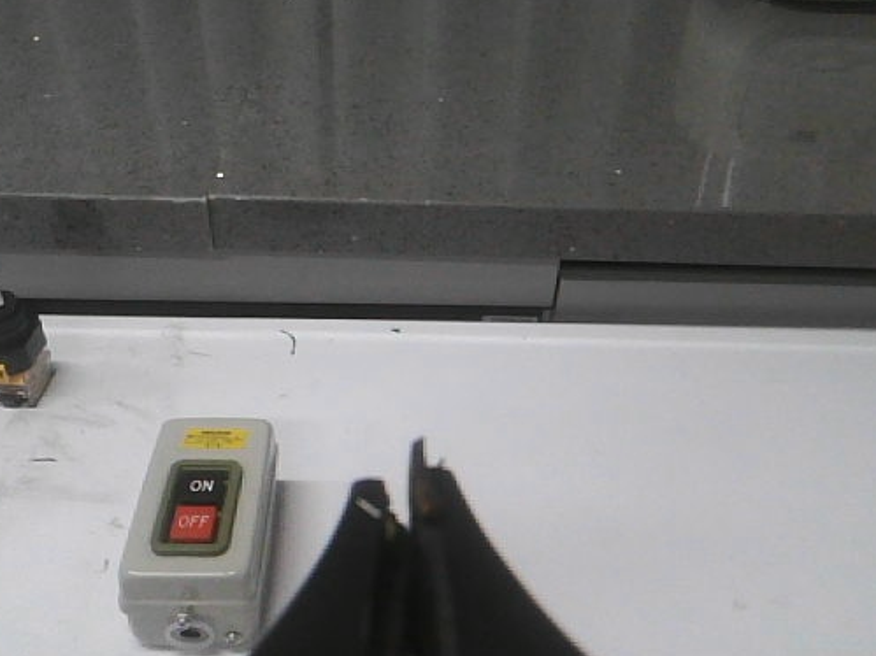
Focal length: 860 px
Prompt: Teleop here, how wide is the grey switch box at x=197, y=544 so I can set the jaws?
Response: Approximately 6.0 cm

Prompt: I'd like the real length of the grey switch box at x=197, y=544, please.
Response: Approximately 10.6 cm

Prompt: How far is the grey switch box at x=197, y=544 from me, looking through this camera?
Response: Approximately 36.4 cm

